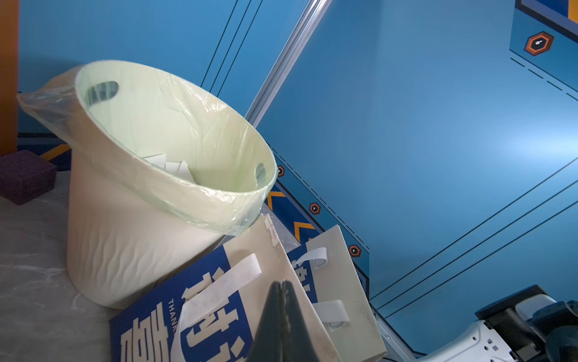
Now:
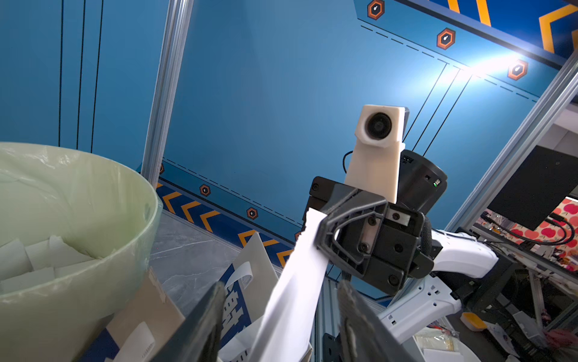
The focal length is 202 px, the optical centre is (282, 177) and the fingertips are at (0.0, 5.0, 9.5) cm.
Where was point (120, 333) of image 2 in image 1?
[233, 255]
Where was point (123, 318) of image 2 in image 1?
[237, 244]
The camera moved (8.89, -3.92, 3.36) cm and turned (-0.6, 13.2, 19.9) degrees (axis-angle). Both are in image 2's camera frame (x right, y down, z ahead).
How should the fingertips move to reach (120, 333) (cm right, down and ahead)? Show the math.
Same point in image 1: (233, 255)
Lens distortion: small
Without the rotation = (233, 255) rotated by (0.6, -13.2, -19.9) degrees = (214, 279)
Shift in x = 214 - 120 = 94 px
Pixels from centre = 214 - 282 = -68 px
Depth = (focal length * move right - pixels from centre * move ahead) / shift = (202 * 8.89 - (-68) * 3.36) / 94 = (1795.78 - (-228.48)) / 94 = 2024.26 / 94 = 21.5 cm
Right of the camera: about -17.2 cm
Down from the camera: about 15.4 cm
Offset = (right, down, depth) - fingertips = (-17.2, 15.4, 21.5) - (0.0, 5.0, 9.5) = (-17.2, 10.4, 12.0) cm
Would the fingertips close on that exact spot? no
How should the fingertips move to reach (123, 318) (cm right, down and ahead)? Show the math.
Same point in image 1: (237, 244)
Lens distortion: small
Without the rotation = (237, 244) rotated by (0.6, -13.2, -19.9) degrees = (214, 266)
Shift in x = 214 - 123 = 91 px
Pixels from centre = 214 - 282 = -68 px
Depth = (focal length * move right - pixels from centre * move ahead) / shift = (202 * 8.89 - (-68) * 3.36) / 91 = (1795.78 - (-228.48)) / 91 = 2024.26 / 91 = 22.2 cm
Right of the camera: about -17.4 cm
Down from the camera: about 14.5 cm
Offset = (right, down, depth) - fingertips = (-17.4, 14.5, 22.2) - (0.0, 5.0, 9.5) = (-17.4, 9.5, 12.7) cm
Would the fingertips close on that exact spot? no
